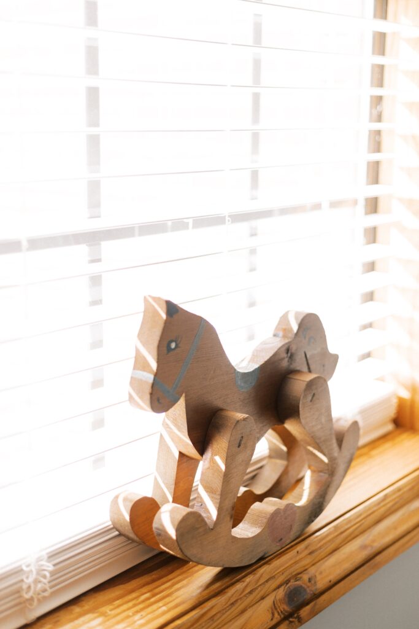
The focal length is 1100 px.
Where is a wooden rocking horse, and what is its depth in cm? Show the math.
Position in the image: (233, 436)
Edge pixels: (221, 564), (286, 313)
Apparent size = √((286 - 221)² + (564 - 313)²) = 259 px
Real size ≈ 23.0 cm
Depth = focal length · real size / apparent size = 1100 · 23.0 / 259 = 97.7 cm
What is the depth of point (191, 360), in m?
0.93
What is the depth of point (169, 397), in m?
0.92
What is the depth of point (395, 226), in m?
1.30
